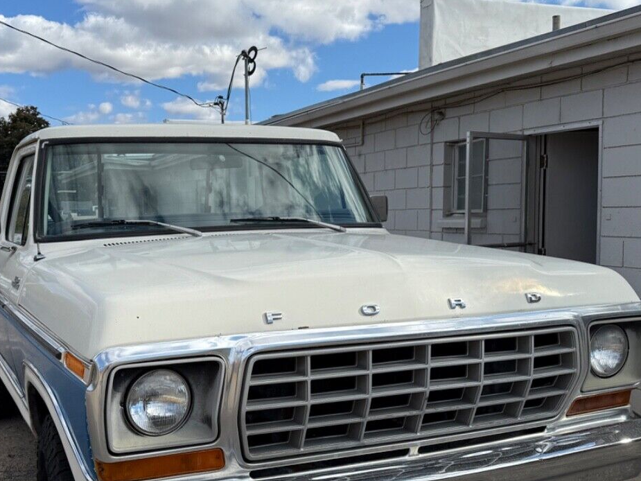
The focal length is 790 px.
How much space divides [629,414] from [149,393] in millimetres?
1784

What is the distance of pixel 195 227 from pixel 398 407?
1.55 meters

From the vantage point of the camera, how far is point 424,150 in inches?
322

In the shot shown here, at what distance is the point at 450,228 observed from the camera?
7.99 m

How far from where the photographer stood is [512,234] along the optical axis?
7.49 metres

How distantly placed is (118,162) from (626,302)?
7.43ft

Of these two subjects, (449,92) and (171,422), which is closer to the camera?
(171,422)

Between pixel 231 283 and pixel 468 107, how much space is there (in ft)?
18.5

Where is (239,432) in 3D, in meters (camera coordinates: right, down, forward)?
(-0.23, 0.54, 2.17)

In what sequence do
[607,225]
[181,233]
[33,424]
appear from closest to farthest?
[33,424] < [181,233] < [607,225]

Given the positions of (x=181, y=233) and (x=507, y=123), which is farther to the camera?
(x=507, y=123)

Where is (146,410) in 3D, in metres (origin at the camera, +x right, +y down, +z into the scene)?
(-0.47, 0.47, 2.10)

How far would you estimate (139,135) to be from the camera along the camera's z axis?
3.85 meters

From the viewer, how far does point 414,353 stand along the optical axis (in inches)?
96.4

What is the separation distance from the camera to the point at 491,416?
2670 mm

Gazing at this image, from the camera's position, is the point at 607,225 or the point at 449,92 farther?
the point at 449,92

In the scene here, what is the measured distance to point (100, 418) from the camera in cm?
203

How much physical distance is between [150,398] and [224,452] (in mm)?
266

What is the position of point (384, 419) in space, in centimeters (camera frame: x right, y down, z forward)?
(19, 55, 244)

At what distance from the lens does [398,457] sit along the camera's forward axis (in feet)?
8.01

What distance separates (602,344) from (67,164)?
2410mm

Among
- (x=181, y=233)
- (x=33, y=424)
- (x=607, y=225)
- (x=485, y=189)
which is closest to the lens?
(x=33, y=424)

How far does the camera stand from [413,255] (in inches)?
113
